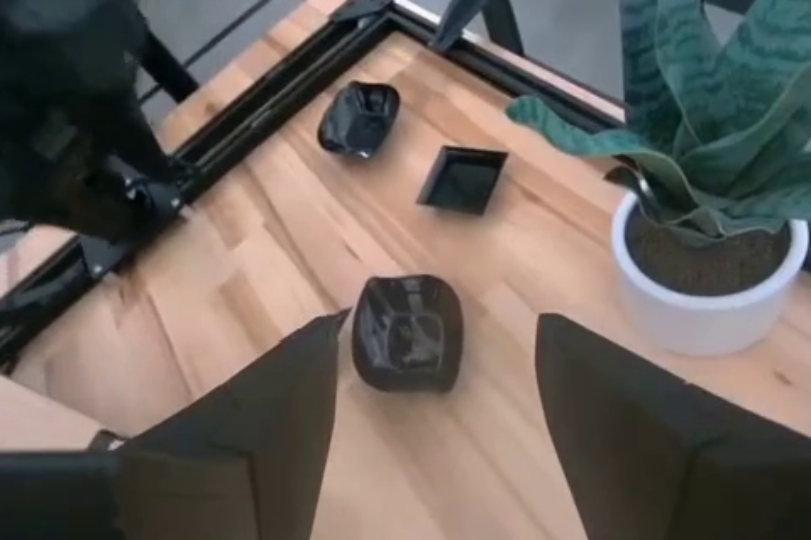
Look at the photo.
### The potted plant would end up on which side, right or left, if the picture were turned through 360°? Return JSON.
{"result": "right"}

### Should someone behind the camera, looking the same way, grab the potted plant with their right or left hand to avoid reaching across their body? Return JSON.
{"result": "right"}

